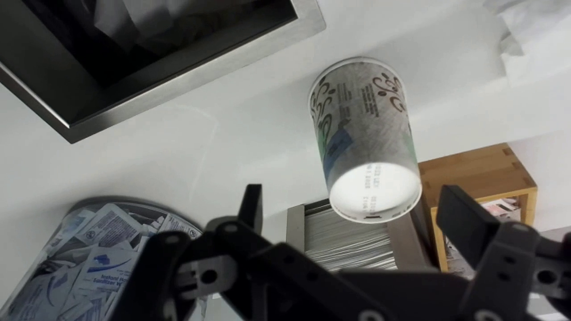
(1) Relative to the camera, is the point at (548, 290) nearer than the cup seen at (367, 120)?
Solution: Yes.
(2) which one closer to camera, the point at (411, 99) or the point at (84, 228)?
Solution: The point at (411, 99).
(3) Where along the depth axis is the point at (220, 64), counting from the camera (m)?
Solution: 0.280 metres.
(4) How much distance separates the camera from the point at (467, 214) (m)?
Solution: 0.133 metres.
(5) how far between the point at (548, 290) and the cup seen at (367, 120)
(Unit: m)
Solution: 0.137 metres.
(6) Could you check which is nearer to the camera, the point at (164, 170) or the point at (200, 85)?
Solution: The point at (200, 85).
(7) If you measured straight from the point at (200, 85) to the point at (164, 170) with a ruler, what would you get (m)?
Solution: 0.126 metres.
